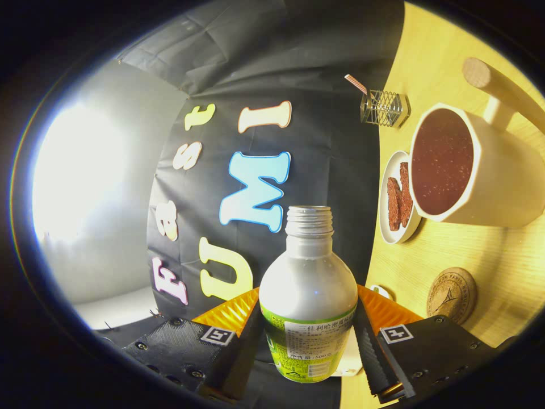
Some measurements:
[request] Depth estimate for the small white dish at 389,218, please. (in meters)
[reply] approx. 0.319 meters
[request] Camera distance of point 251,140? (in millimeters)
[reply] approx. 786 millimeters
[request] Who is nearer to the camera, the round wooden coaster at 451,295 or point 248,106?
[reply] the round wooden coaster at 451,295
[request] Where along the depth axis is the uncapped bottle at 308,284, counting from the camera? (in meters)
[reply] approx. 0.088 meters
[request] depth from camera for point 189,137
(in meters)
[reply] approx. 0.986 meters
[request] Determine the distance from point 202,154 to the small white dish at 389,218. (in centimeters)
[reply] approx. 89.9 centimeters
